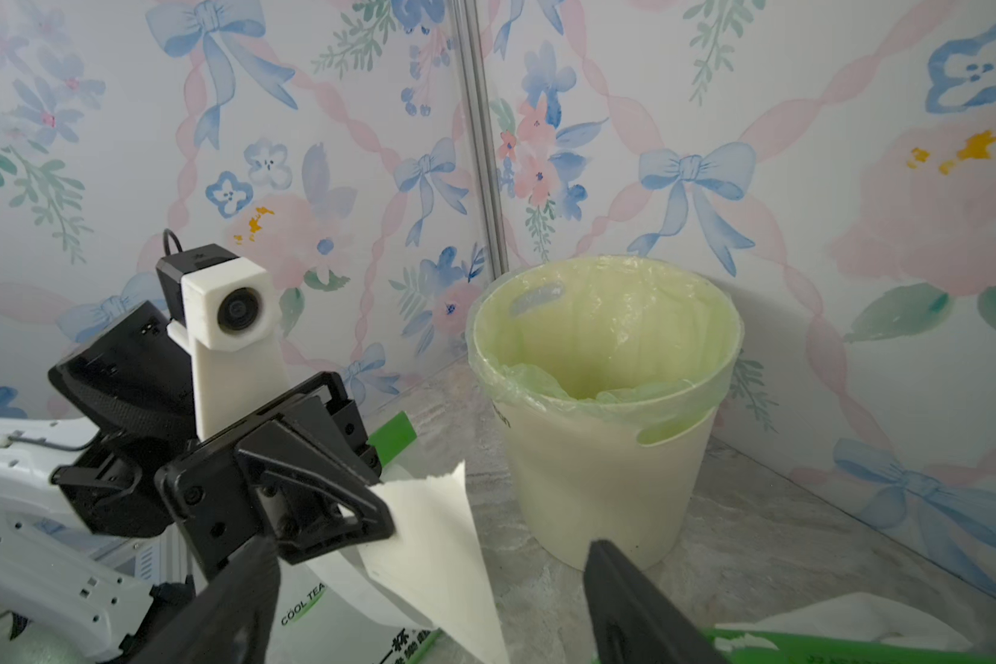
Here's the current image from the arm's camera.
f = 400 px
Determine if the end effector, advanced 3.5 inches along its pointing direction, would still be short of the paper at (427, 563).
A: Yes
B: No
Answer: B
For alignment with the paper at (427, 563), how should the TCP move across and up or down in its own frame?
A: 0 inches to the left, 2 inches down
B: 0 inches to the left, 2 inches up
Answer: A
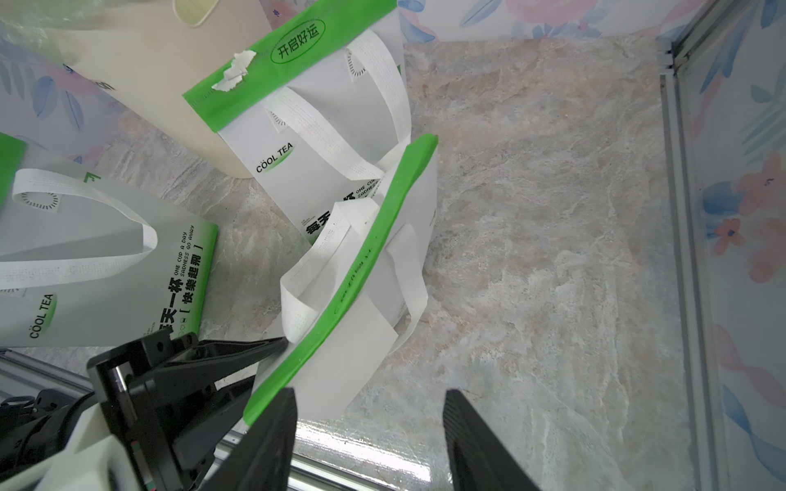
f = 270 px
Determine if the end effector, advanced 10 inches along its pointing direction, would still be short of the torn white scrap.
A: Yes
B: No
Answer: B
For alignment with the torn white scrap, how should the TCP move across and up or down in its own frame?
A: 4 inches to the right, 4 inches down
B: 4 inches to the left, 4 inches down
C: 4 inches to the right, 4 inches up
D: 4 inches to the left, 4 inches up
Answer: D
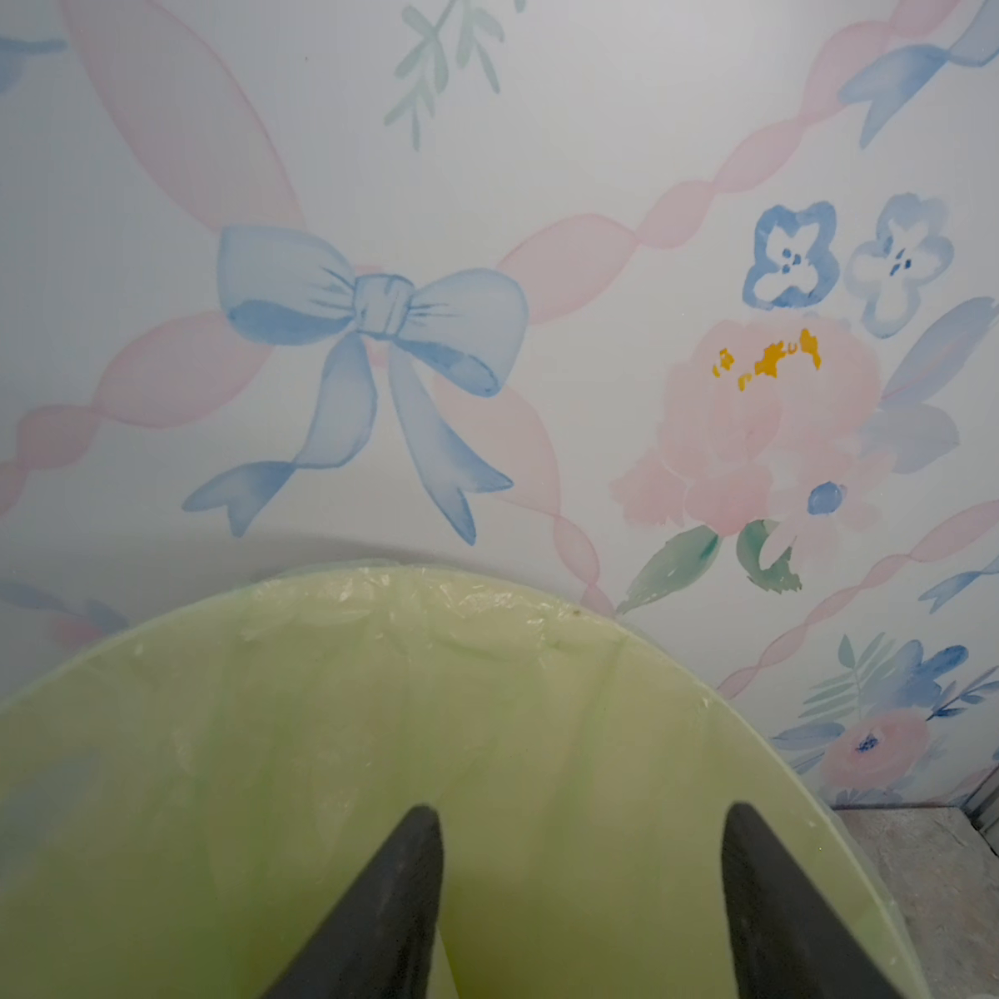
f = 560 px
Determine if the end effector, advanced 0.83 inches along its pointing direction, would still be short of the pale green-lined plastic bin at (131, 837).
A: Yes
B: No
Answer: A
For alignment with the pale green-lined plastic bin, how should the TCP move across and up or down in its own frame?
A: 5 inches to the right, 3 inches up
B: 5 inches to the right, 3 inches down
C: 5 inches to the left, 3 inches up
D: 5 inches to the left, 3 inches down
Answer: D
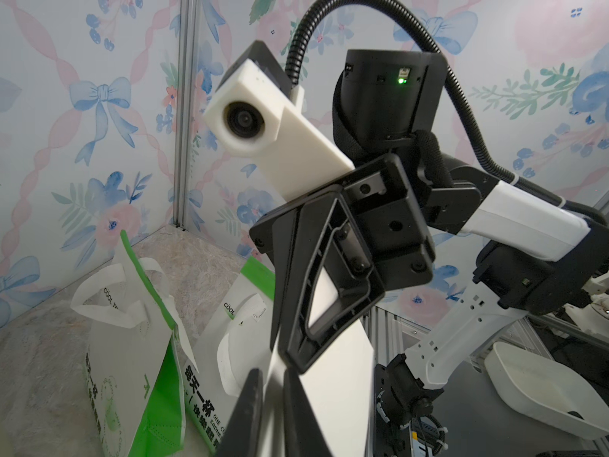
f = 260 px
Determine if the end effector, advanced 3 inches along its pointing direction, would still be short of the green-and-white bag at (132, 365).
A: Yes
B: No
Answer: A
